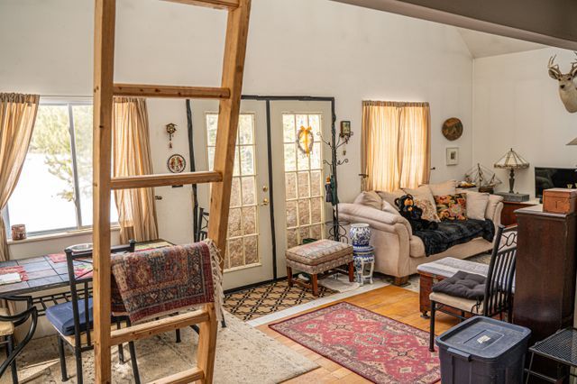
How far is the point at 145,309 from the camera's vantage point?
1.60 metres

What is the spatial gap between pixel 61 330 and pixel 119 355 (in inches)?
27.0

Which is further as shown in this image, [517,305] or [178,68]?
[178,68]

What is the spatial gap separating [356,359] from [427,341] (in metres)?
0.67

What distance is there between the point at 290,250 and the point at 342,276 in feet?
2.59

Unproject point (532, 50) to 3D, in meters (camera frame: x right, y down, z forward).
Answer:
(3.54, -2.05, 6.96)

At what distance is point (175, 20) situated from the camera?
4.72 metres

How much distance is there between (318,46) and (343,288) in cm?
285

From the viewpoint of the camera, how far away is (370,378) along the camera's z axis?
11.1ft

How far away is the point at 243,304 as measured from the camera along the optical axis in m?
4.93

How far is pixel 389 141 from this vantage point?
6551mm

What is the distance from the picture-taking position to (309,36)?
5.66 m

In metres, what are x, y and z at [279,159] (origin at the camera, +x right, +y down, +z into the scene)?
(-0.11, -0.38, 5.54)

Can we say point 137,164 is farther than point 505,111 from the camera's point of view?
No

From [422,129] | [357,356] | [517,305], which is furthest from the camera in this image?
[422,129]

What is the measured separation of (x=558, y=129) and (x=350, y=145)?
312 cm

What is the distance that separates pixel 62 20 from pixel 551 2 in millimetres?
3758

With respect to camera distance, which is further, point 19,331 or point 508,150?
point 508,150

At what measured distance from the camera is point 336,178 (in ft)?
19.8

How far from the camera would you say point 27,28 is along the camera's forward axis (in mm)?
3986

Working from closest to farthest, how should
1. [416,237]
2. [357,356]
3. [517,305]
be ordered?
[517,305], [357,356], [416,237]

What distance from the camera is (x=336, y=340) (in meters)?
4.02

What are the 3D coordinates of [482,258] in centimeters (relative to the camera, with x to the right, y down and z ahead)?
(259, 88, 639)
